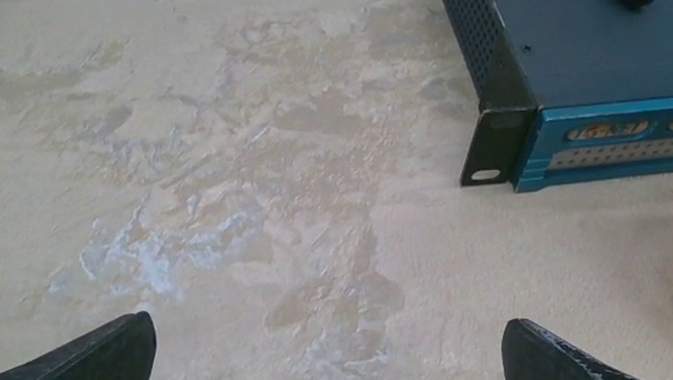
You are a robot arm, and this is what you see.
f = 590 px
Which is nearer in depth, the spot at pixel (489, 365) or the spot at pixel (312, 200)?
The spot at pixel (489, 365), I think.
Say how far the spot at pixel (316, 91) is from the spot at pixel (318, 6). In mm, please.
Around 60 mm, point to point.
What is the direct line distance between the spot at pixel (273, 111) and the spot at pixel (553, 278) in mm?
About 135 mm apart.
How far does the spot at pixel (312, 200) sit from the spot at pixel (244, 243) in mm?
About 32 mm apart.
